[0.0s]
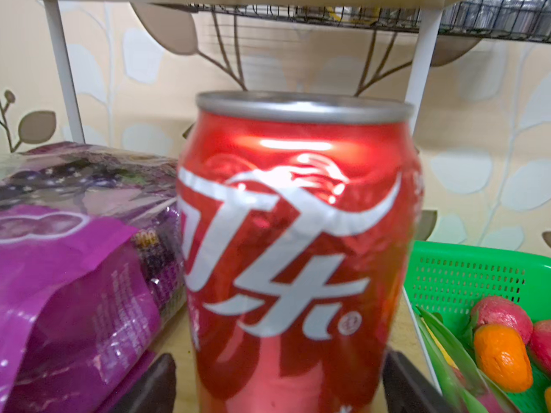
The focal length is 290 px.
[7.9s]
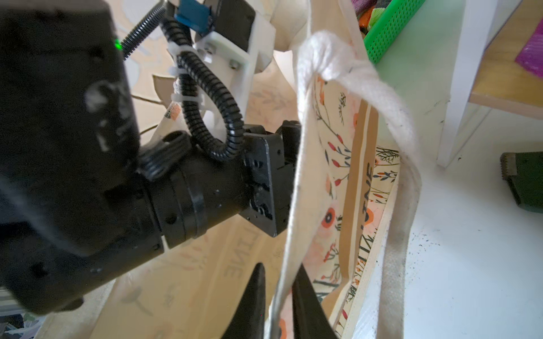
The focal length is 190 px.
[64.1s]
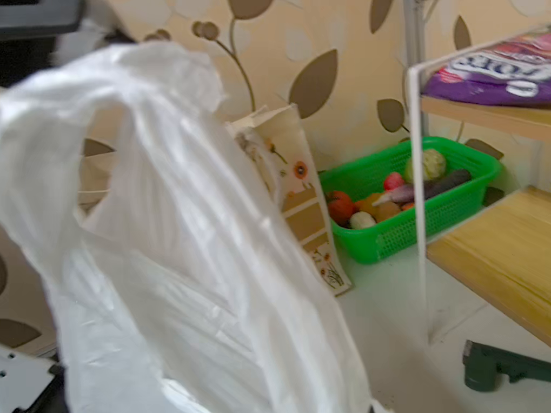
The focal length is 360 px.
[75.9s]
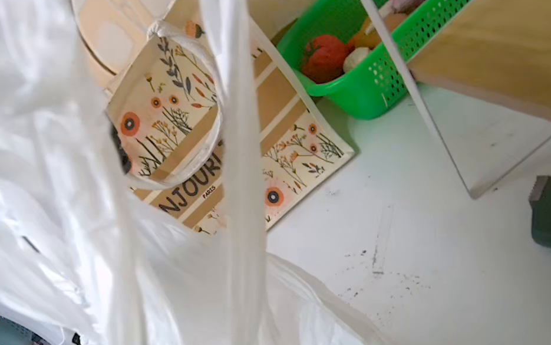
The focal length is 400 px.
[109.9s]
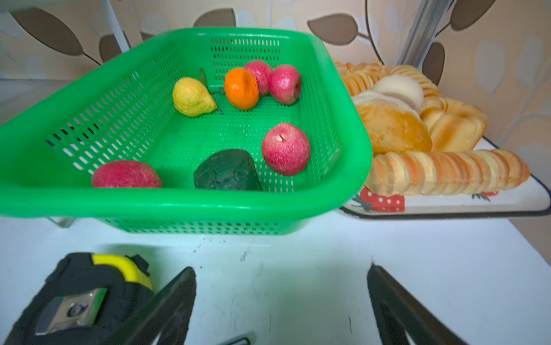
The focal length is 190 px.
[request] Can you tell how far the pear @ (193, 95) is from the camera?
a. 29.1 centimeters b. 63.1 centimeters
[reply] a
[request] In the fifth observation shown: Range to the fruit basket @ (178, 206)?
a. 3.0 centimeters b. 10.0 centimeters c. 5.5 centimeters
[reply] b
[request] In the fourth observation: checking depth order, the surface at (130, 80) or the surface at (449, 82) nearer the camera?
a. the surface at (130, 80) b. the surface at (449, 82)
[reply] b
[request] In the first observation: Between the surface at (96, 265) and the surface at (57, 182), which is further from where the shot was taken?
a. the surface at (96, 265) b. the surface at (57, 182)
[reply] b
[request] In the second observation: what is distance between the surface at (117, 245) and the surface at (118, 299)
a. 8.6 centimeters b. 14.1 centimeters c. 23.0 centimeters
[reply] b
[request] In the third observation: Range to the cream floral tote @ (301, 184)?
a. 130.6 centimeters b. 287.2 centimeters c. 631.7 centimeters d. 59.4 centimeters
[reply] d
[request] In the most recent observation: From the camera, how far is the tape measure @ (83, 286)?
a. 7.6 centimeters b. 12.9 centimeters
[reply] b
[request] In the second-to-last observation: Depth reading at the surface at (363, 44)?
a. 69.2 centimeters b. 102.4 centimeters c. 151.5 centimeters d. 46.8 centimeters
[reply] a
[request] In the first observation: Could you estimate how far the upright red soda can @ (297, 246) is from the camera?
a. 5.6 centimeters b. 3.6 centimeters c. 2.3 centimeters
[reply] a
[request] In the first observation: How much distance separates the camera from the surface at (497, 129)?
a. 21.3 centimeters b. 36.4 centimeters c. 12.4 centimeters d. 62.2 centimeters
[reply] b
